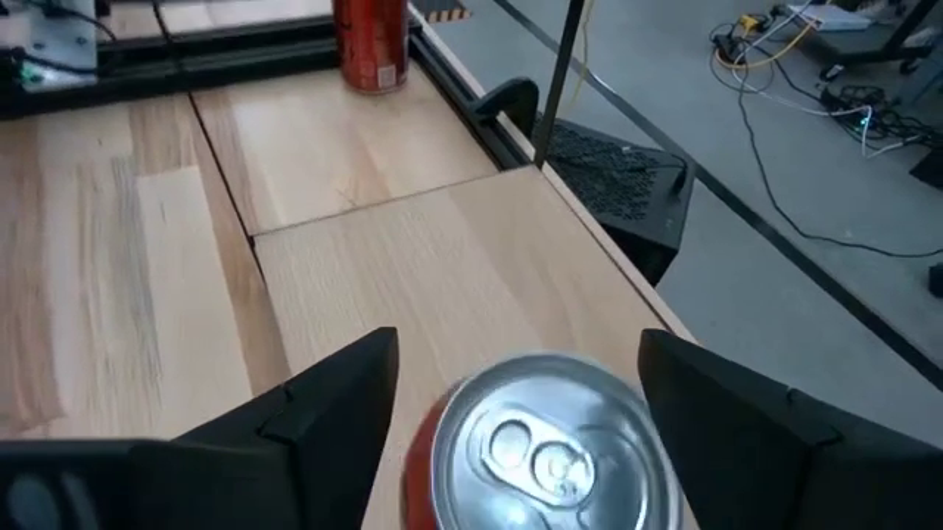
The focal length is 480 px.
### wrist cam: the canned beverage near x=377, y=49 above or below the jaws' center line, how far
Up by 3.5 inches.

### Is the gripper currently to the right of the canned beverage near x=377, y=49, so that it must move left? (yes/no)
Yes.

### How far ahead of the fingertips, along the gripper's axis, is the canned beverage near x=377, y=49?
Approx. 14.5 inches.

